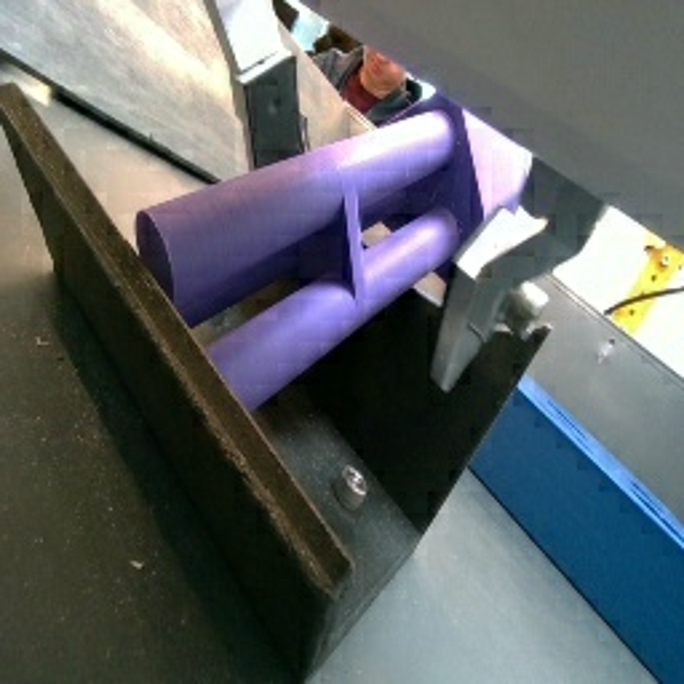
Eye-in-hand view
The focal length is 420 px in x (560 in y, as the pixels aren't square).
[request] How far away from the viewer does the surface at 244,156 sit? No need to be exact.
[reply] Close to 410mm.
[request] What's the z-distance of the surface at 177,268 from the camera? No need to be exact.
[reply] Somewhere near 83mm.
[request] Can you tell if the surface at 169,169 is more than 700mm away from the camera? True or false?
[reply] False
